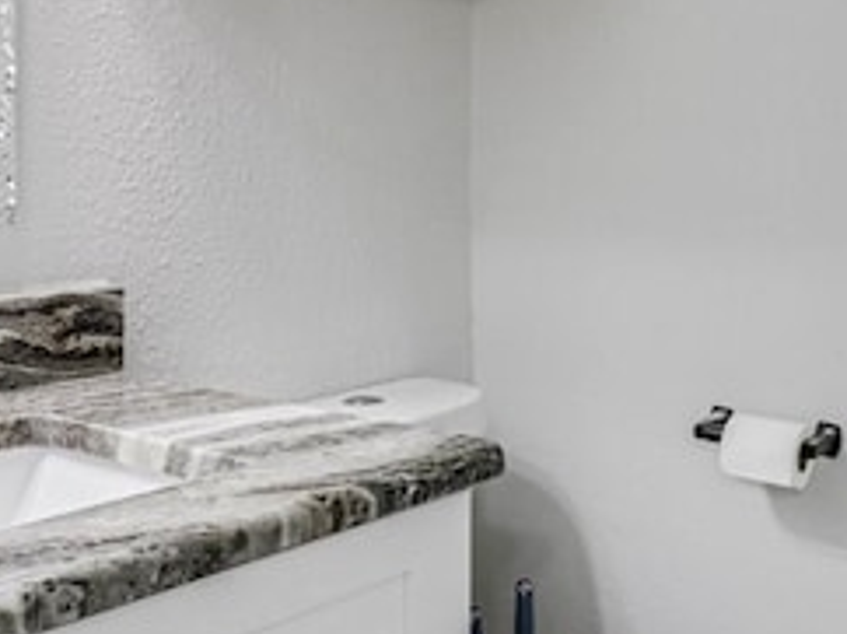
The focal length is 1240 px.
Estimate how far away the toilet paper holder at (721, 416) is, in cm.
156.6
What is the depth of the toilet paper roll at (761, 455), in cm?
156.2
